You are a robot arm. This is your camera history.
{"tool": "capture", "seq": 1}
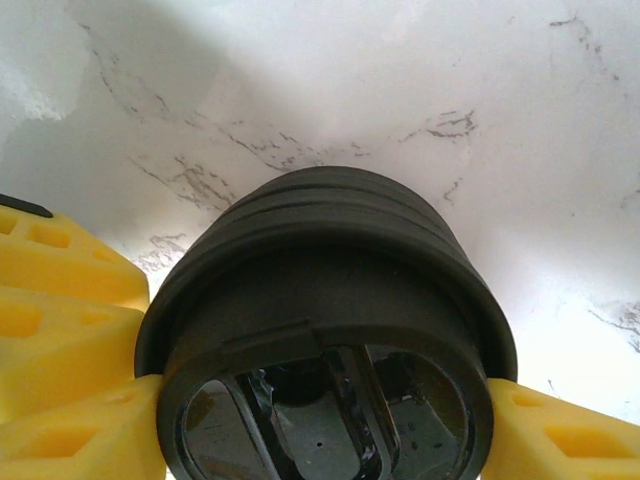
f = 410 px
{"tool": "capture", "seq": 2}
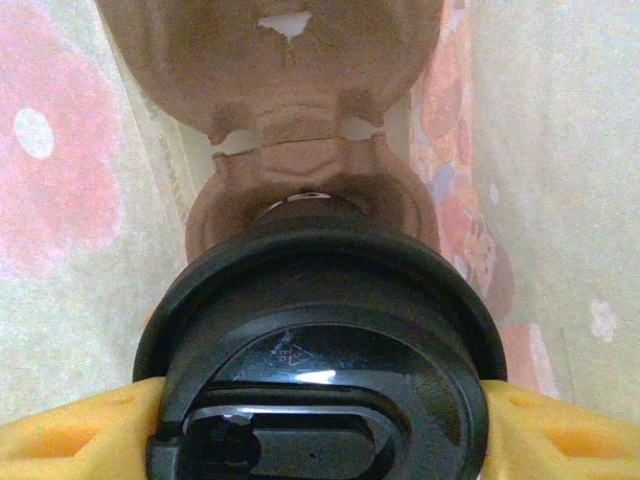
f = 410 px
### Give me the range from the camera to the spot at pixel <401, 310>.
7.7 centimeters.

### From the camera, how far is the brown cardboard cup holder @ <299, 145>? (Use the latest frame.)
15.9 centimeters.

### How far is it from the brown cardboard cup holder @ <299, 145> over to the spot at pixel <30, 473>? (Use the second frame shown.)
12.7 centimeters.

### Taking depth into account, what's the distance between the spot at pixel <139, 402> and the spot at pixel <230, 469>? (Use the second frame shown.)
2.3 centimeters.

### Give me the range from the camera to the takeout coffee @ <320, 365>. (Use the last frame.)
7.9 centimeters.

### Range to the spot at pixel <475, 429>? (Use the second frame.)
8.2 centimeters.

